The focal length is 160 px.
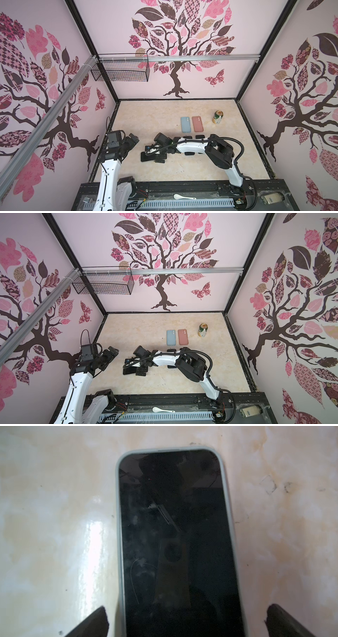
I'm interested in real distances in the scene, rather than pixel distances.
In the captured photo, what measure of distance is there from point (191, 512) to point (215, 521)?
1.7 cm

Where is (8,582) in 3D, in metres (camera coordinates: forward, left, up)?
(0.117, 0.099, -0.029)

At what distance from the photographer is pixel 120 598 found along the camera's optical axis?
11.5 cm

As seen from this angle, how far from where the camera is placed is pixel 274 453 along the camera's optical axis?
0.123 metres

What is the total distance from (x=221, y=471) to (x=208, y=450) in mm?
17

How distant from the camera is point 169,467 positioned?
112 mm

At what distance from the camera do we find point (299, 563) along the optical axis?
0.114m

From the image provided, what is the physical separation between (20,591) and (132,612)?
72 millimetres

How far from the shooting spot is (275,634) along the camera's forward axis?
3.40 inches

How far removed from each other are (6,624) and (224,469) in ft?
0.563

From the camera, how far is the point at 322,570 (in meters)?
0.113

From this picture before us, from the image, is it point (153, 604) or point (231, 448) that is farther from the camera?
point (231, 448)

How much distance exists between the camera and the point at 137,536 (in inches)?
4.24

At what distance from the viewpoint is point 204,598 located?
0.103 meters

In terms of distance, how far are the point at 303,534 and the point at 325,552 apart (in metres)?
0.022

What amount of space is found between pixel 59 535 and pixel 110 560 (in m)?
0.037

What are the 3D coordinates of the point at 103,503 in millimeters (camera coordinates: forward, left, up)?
(121, 45, 19)

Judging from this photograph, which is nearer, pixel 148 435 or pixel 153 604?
pixel 153 604

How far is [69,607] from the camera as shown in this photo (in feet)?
0.376

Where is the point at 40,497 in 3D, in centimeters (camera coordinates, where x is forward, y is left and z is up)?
(12.2, 8.6, 2.2)
